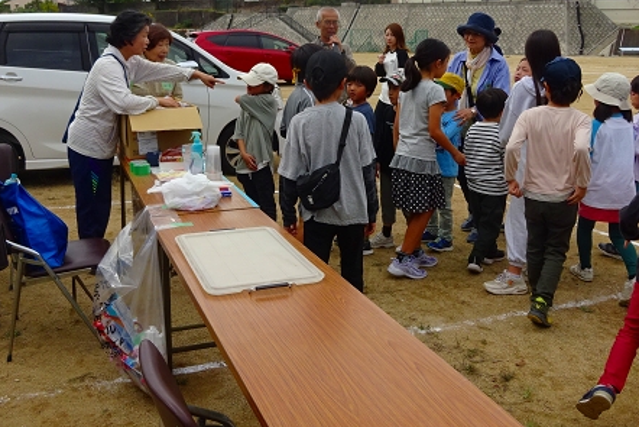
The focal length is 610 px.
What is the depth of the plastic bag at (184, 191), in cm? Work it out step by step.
Edge pixels: (147, 191), (220, 191)
Physical size ≈ 36.2 cm
Apparent size = 220 − 147 = 73 px
Distance from the camera = focal length × physical size / apparent size = 610 × 36.2 / 73 = 302.5 cm
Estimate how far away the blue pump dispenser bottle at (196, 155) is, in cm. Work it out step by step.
Edge pixels: (196, 131), (196, 174)
Physical size ≈ 25.9 cm
Apparent size = 174 − 131 = 43 px
Distance from the camera = focal length × physical size / apparent size = 610 × 25.9 / 43 = 367.4 cm
